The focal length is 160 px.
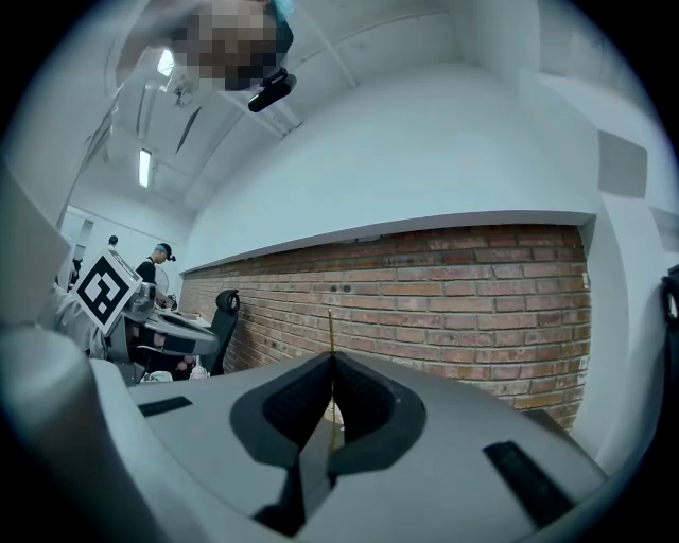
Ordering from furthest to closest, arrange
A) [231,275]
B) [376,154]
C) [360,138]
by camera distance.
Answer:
[231,275] → [360,138] → [376,154]

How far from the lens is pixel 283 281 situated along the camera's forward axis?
963 millimetres

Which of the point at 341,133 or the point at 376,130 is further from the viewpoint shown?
the point at 341,133

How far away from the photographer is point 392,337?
1.885ft

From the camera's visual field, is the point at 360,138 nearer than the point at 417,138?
No

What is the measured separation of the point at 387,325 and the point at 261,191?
1.361 meters

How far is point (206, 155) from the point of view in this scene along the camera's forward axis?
1.829 meters

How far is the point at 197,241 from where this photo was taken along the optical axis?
7.186ft

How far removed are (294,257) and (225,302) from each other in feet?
1.963

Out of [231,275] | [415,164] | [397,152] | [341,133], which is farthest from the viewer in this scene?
[231,275]

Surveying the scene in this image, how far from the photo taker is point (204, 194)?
8.971 ft

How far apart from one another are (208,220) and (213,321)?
1.934 meters

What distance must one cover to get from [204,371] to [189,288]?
2.567 meters

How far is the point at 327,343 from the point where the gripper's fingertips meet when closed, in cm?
66.2

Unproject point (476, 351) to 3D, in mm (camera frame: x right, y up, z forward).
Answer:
(475, -266, 409)

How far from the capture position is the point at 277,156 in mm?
1263

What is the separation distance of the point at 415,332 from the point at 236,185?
7.988 feet

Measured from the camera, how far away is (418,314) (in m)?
0.547

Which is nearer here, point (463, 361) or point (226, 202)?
point (463, 361)

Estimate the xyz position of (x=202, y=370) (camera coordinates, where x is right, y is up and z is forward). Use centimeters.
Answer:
(-87.5, -63.2, 75.9)

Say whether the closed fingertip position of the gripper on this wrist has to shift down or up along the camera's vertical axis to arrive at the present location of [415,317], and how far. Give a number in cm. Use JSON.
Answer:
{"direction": "down", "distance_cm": 11.2}

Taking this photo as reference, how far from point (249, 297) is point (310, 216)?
79.4 centimetres

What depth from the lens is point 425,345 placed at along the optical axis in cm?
50.6

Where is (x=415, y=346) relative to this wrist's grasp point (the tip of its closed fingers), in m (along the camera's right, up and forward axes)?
(0.293, -0.214, 0.417)

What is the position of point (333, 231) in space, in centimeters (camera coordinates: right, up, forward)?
(-1.4, 17.8, 67.0)

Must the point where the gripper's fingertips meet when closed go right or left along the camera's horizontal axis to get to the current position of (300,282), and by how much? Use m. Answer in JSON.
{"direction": "left", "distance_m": 0.197}

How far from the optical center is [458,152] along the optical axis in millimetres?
446
